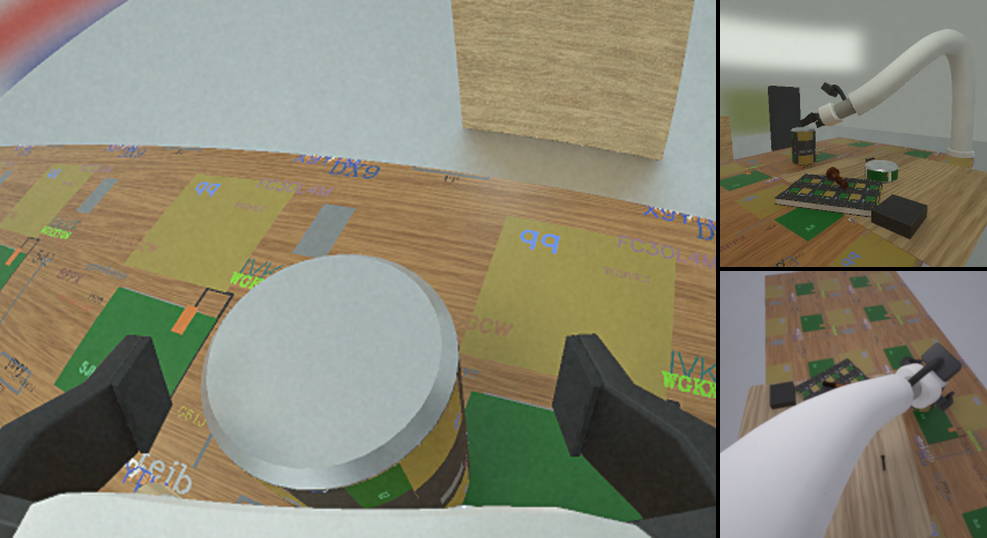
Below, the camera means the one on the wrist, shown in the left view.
- i need the depth for the can at [341, 387]
Options: 4.8 in | 22.9 in | 10.5 in
- 4.8 in
- Give the depth of the point at [305, 136] relative to the camera.
Options: 134.5 in | 286.6 in | 63.2 in
- 63.2 in
- What is the distance between the camera and the point at [119, 159]?
Options: 18.3 in | 10.9 in
- 18.3 in
- delta depth the point at [429, 8] vs the point at [46, 158]?
Options: 295.4 in | 139.0 in | 30.8 in | 65.5 in
- 65.5 in
- Judge whether the point at [215, 47] lies more than 50 in away from the camera.
Options: Yes | No
- Yes
- I want to know how far the point at [304, 301] is from the camera.
Options: 5.6 in | 1.4 in | 2.3 in | 3.6 in
- 5.6 in
- Give me the depth of the point at [305, 140].
Options: 62.6 in | 93.9 in | 41.8 in
- 62.6 in
